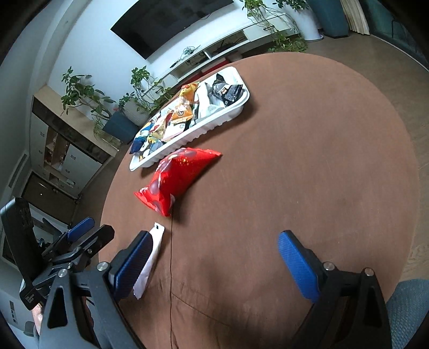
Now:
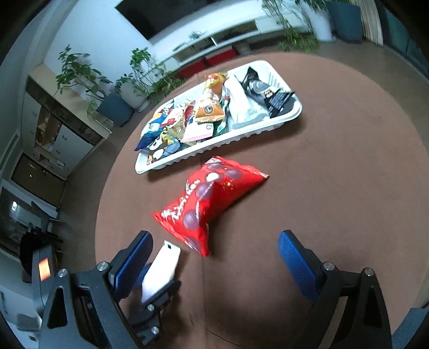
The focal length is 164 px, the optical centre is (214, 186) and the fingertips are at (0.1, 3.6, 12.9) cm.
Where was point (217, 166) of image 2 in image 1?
[180, 151]
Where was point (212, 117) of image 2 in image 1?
[183, 118]
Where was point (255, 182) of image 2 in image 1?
[208, 159]
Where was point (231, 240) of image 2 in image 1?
[192, 208]
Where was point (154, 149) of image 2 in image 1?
[143, 150]
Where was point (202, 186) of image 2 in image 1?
[164, 164]
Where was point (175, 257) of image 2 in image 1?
[159, 237]
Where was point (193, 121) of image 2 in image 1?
[170, 123]
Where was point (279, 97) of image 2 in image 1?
[232, 91]
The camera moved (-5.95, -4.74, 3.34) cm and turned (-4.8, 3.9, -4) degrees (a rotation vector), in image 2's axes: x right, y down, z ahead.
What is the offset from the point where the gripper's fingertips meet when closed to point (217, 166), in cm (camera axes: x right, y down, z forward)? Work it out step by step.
Same point in image 1: (180, 151)
Lens distortion: small
Without the rotation = (180, 151) rotated by (4.8, -3.9, 4) degrees = (170, 133)
Disparity in x = 170 - 217 = -47 px
Pixels from centre = 170 - 214 = -44 px
Depth = (focal length · move right - pixels from centre · move ahead) / disparity = (164 · (-5.95) - (-44) · 3.34) / (-47) = (-975.8 - (-146.96)) / (-47) = -828.84 / (-47) = 17.6 cm
Right of the camera = (x - centre x) · depth / focal length = (217 - 214) · 17.6 / 164 = 0.3 cm
Down from the camera = (y - centre y) · depth / focal length = (166 - 186) · 17.6 / 164 = -2.1 cm
From the fingertips = (right, down, depth) - fingertips = (0.3, -2.1, 17.6) - (0.1, 3.6, 12.9) = (0.2, -5.7, 4.7) cm
Between the fingers? no
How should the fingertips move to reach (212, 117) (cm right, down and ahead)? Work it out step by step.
Same point in image 1: (183, 118)
Lens distortion: small
Without the rotation = (183, 118) rotated by (4.8, -3.9, 4) degrees = (175, 98)
Disparity in x = 175 - 212 = -37 px
Pixels from centre = 175 - 214 = -39 px
Depth = (focal length · move right - pixels from centre · move ahead) / disparity = (164 · (-5.95) - (-39) · 3.34) / (-37) = (-975.8 - (-130.26)) / (-37) = -845.54 / (-37) = 22.9 cm
Right of the camera ≈ -0.4 cm
Down from the camera ≈ -10.2 cm
From the fingertips = (right, down, depth) - fingertips = (-0.4, -10.2, 22.9) - (0.1, 3.6, 12.9) = (-0.5, -13.8, 10.0) cm
Between the fingers? no
